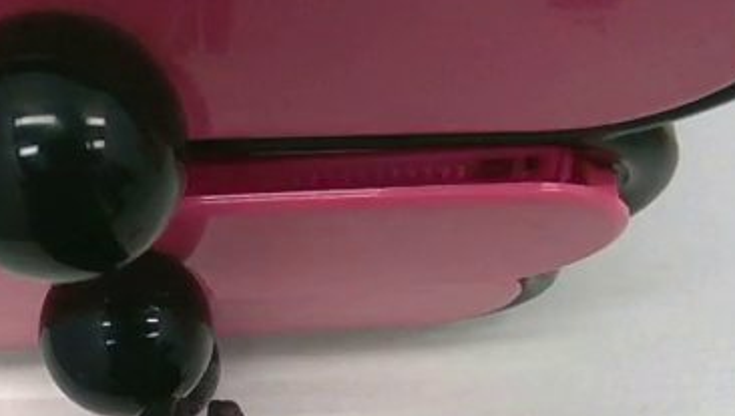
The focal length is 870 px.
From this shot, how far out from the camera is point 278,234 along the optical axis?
152mm

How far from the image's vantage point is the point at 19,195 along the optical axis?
0.090 meters

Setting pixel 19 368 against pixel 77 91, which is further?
pixel 19 368

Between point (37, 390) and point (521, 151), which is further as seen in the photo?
point (37, 390)

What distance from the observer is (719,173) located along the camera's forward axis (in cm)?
28.3

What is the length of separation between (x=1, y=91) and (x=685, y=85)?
0.087 meters

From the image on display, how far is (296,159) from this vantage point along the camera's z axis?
0.451 ft

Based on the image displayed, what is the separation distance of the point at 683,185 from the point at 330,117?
0.186 metres

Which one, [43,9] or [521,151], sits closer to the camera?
[43,9]

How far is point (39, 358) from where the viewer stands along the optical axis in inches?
9.24

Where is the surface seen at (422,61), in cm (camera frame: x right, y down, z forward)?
(0.6, -1.8, 11.2)

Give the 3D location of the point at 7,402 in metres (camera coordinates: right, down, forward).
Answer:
(-0.101, 0.054, 0.229)

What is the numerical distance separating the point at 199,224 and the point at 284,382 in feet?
0.355

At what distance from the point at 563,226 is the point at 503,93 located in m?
0.044

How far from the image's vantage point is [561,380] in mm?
253

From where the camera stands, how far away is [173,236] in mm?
149

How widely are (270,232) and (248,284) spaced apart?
3.2 cm

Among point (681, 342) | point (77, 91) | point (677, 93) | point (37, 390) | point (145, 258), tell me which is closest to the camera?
point (77, 91)

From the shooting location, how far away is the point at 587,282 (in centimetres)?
26.5

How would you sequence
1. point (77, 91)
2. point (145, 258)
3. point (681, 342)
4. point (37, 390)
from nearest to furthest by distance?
point (77, 91) < point (145, 258) < point (37, 390) < point (681, 342)

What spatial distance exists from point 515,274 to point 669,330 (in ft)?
0.324

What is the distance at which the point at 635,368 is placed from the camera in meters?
0.257

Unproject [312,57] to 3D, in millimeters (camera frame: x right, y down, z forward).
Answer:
(-7, -18, 109)
